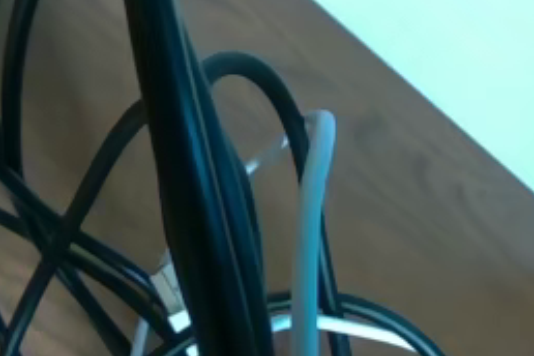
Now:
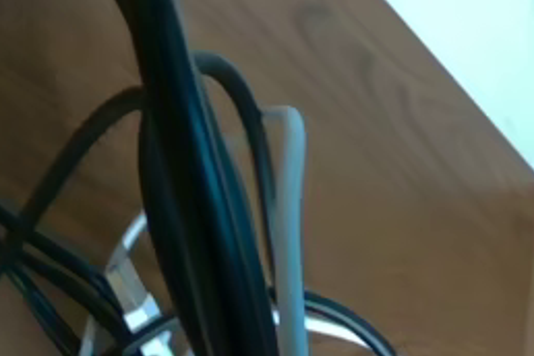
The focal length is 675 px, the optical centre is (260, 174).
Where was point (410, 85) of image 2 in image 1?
[466, 181]
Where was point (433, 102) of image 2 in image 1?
[489, 193]
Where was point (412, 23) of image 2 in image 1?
[462, 122]
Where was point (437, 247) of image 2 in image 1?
[507, 334]
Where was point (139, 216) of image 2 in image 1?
hidden
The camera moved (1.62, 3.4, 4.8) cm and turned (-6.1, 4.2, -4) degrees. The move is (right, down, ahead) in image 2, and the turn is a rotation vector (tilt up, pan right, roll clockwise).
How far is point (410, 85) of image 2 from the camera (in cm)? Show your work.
Same point in image 1: (466, 181)
Lens distortion: small
Corrected for the turn = (466, 181) rotated by (6.1, -4.2, 4) degrees = (415, 122)
Disparity in y = 122 - 85 = 37 px
Pixels from centre = 122 - 174 = -52 px
Depth = (focal length * move down - pixels from centre * move ahead) / disparity = (675 * 3.4 - (-52) * 4.8) / 37 = (2295 - (-249.6)) / 37 = 2544.6 / 37 = 68.8 cm
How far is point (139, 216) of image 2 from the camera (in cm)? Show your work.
Same point in image 1: hidden, so can't triangulate
Depth by eye ≈ 41.9 cm
